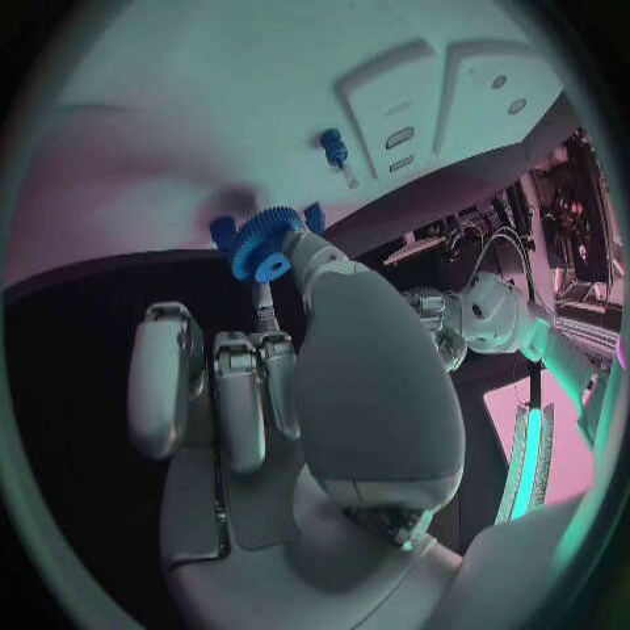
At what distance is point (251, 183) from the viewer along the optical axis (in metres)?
0.108

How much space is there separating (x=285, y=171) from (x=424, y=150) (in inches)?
4.93

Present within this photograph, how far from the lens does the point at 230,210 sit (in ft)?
0.418

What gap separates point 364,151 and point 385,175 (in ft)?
0.150

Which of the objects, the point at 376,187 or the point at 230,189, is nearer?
the point at 230,189

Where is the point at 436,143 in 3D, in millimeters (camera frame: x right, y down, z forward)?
(113, -122, 106)

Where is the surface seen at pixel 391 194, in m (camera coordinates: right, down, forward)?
(0.111, -0.131, 0.205)

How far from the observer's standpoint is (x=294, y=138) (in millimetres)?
85

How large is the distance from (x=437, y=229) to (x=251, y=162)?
162.1 centimetres

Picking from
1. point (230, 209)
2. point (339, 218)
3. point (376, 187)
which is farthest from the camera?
point (339, 218)

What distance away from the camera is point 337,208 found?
201 millimetres

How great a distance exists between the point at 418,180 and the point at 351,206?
0.094 meters

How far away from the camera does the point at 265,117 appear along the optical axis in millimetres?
66

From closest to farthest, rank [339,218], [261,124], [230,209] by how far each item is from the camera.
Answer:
[261,124]
[230,209]
[339,218]

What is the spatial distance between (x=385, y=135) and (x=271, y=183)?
86 millimetres

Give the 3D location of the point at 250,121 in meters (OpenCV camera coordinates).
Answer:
(-0.029, -0.075, 0.064)

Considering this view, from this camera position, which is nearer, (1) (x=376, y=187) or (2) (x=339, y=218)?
(1) (x=376, y=187)

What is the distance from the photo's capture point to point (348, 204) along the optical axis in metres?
0.200

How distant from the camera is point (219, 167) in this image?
0.272 feet

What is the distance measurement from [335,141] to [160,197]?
11.0 centimetres

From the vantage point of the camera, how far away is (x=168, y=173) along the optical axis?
6.6 centimetres

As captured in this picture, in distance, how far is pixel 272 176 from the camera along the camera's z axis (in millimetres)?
112

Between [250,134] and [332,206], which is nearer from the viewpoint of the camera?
[250,134]
